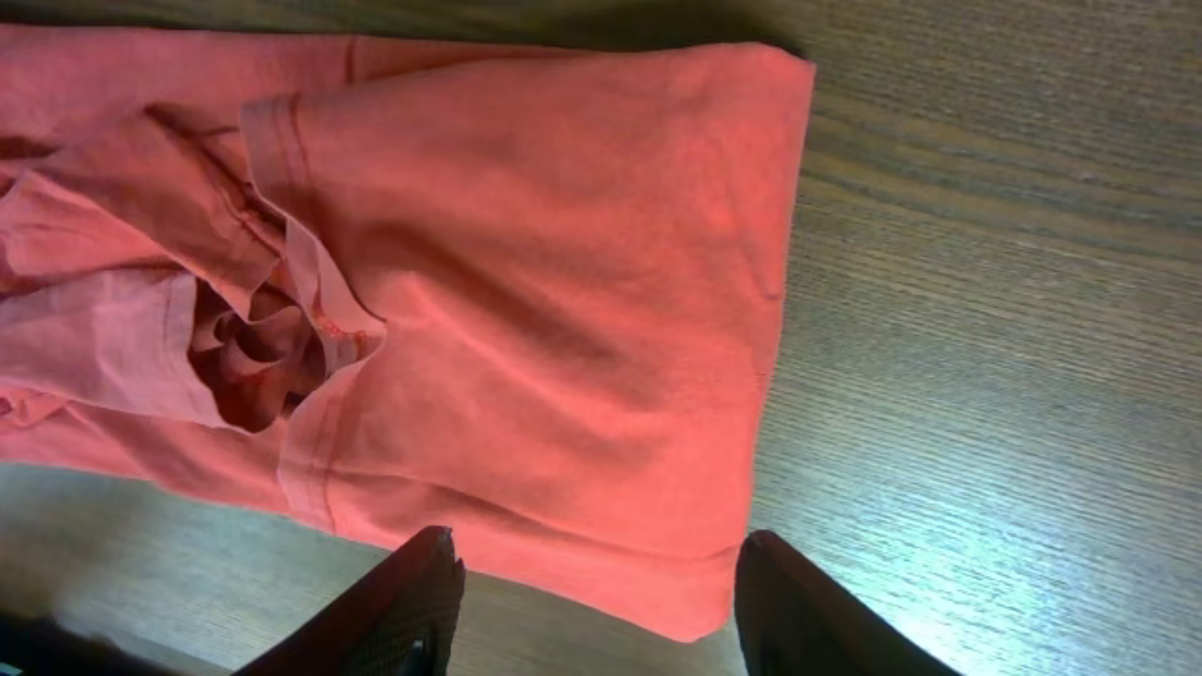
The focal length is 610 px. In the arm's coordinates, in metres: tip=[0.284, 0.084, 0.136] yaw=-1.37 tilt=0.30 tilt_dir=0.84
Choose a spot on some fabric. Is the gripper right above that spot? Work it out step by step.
Fabric: pixel (395, 260)
Going straight down, the gripper lands at: (657, 381)
Error right in the image ~ -0.089 m
Error up in the image ~ 0.038 m
Image right, in the arm's axes = (cos(yaw), sin(yaw)) = (cos(-1.37), sin(-1.37)) = (0.199, -0.980)
Image up, in the arm's axes = (-sin(yaw), cos(yaw)) = (0.980, 0.199)
Move = error right * image right + error up * image up = -0.089 * (0.199, -0.980) + 0.038 * (0.980, 0.199) = (0.020, 0.095) m
Target = tip + move = (0.284, 0.084) + (0.020, 0.095) = (0.304, 0.179) m
Distance to move = sqrt(0.020**2 + 0.095**2) = 0.097 m
Lined up (within 0.02 m)? 0.097 >= 0.02, so no
